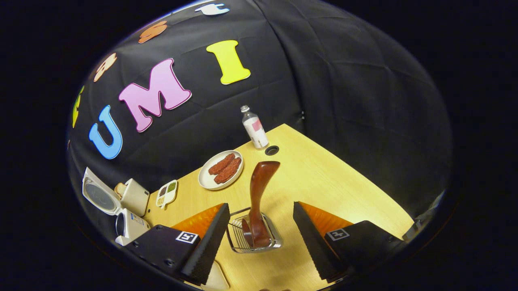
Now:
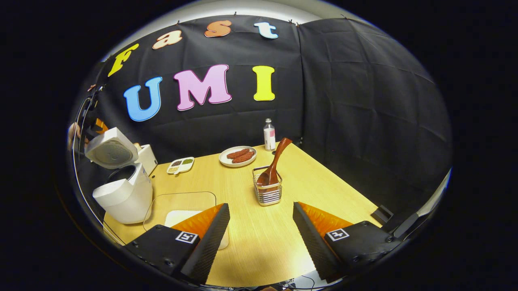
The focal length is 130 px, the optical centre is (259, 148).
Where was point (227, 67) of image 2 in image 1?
[172, 60]
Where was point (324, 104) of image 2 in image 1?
[318, 65]
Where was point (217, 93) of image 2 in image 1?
[172, 95]
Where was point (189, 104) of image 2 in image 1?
[146, 120]
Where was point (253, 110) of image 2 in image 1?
[226, 98]
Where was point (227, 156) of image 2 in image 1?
[209, 171]
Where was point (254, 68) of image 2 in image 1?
[208, 48]
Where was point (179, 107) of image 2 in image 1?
[139, 129]
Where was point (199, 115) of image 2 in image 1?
[165, 128]
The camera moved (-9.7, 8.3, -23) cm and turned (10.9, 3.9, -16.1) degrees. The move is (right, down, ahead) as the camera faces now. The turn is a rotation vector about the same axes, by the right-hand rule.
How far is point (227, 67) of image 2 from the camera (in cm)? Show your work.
In image 1: (172, 60)
Lens distortion: too large to triangulate
Depth by eye ≈ 68.2 cm
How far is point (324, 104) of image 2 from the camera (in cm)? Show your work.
In image 1: (318, 65)
Lens distortion: too large to triangulate
Depth by eye ≈ 82.7 cm
